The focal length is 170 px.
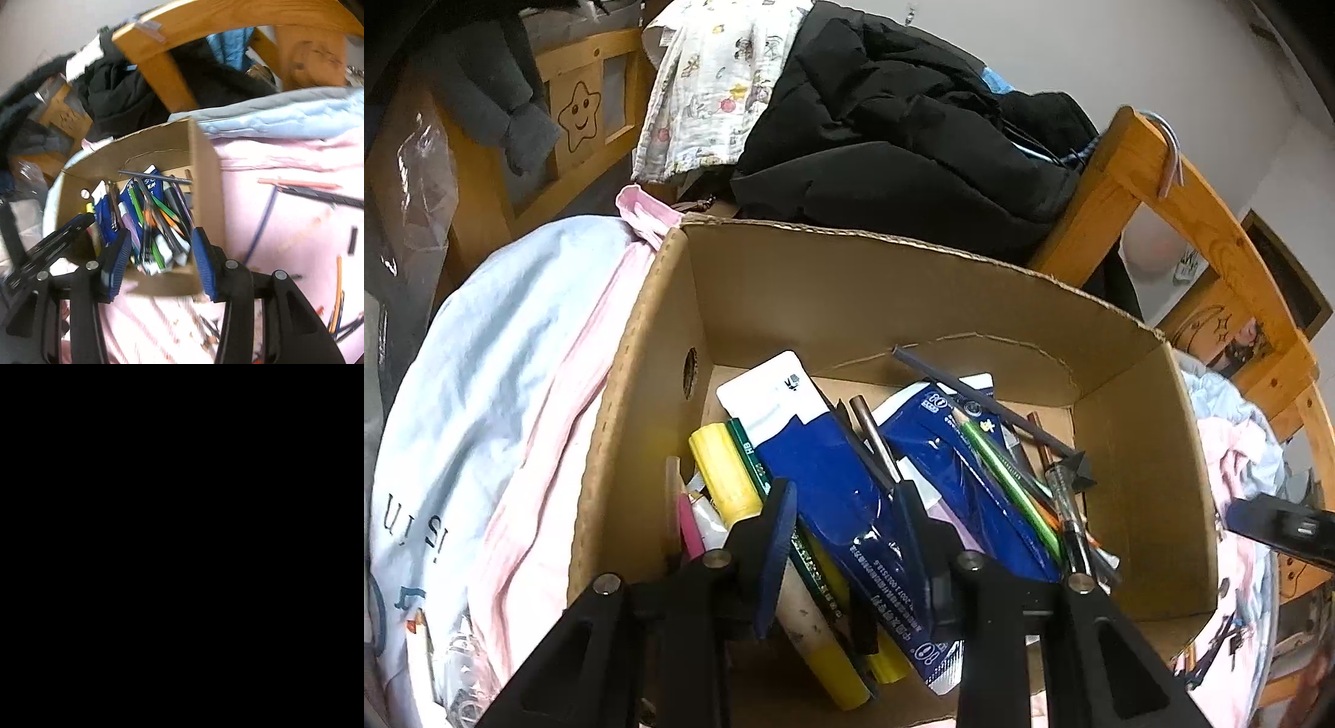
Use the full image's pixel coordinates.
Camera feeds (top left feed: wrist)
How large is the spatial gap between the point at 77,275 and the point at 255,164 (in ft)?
0.796

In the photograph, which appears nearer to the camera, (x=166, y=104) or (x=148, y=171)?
(x=166, y=104)

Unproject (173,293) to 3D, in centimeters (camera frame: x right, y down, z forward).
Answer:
(-0.5, 10.8, 14.2)

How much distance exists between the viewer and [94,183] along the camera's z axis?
350mm

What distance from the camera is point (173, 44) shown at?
0.160 meters

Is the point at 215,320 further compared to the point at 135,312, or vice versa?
the point at 135,312

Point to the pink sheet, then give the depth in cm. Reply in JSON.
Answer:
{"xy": [292, 229], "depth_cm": 19.6}

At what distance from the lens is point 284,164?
0.216m

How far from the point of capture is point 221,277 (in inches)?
2.79

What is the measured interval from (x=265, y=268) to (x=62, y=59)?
0.952 metres

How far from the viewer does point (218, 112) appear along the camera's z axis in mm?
212

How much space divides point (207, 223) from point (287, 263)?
145 mm

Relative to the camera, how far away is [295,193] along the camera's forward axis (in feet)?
0.676

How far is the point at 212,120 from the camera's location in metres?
0.223

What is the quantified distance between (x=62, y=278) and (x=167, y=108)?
0.907 feet

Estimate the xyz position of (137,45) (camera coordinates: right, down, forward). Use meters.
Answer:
(-0.049, -0.171, 0.160)

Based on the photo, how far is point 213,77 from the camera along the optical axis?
229 millimetres

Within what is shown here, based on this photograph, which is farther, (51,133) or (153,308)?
(51,133)
